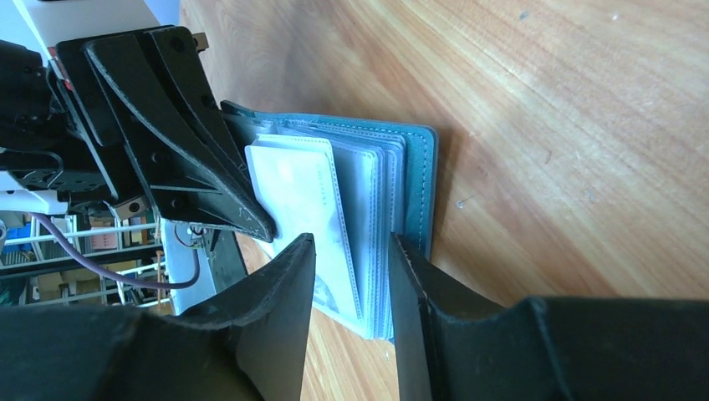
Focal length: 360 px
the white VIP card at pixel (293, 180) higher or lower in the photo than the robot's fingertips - higher
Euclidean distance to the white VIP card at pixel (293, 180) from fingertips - 32mm
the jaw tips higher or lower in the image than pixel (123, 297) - higher
